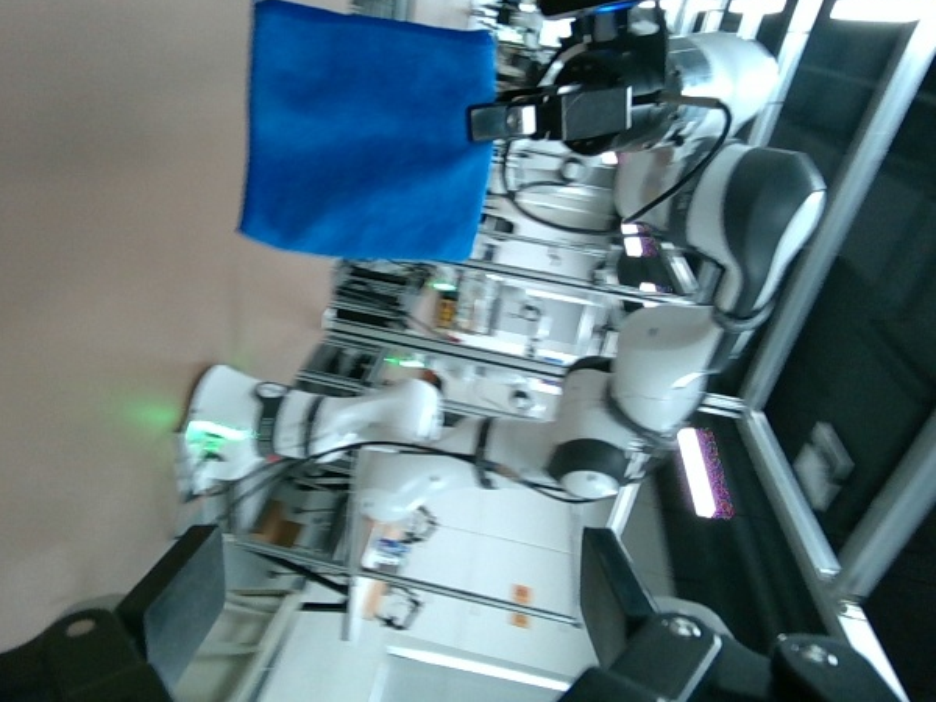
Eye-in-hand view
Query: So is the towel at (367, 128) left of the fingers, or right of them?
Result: left
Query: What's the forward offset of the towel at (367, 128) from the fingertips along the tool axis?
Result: 279mm
